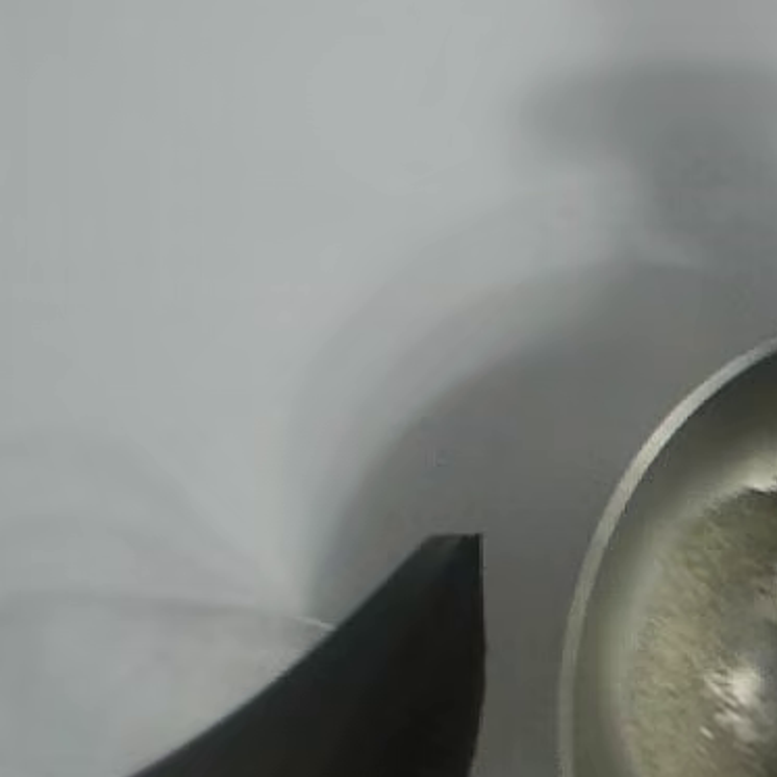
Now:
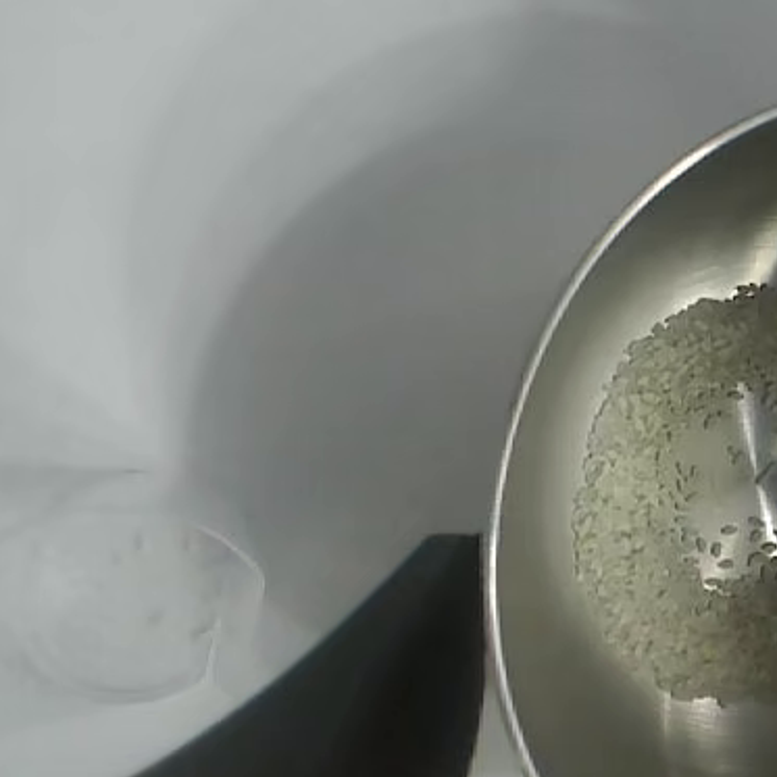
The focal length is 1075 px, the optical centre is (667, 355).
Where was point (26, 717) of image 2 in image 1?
out of view
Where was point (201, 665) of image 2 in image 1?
out of view
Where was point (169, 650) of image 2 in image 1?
out of view
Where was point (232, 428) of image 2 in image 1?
hidden
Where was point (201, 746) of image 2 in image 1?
on the gripper
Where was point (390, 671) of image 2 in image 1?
on the gripper
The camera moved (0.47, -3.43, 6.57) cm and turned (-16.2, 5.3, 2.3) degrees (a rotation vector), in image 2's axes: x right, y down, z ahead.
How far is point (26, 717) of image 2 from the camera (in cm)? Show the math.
In image 1: out of view, so can't triangulate
Depth by eye ≈ 27.8 cm
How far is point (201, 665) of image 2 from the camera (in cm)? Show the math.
In image 1: out of view, so can't triangulate
Depth by eye ≈ 28.8 cm
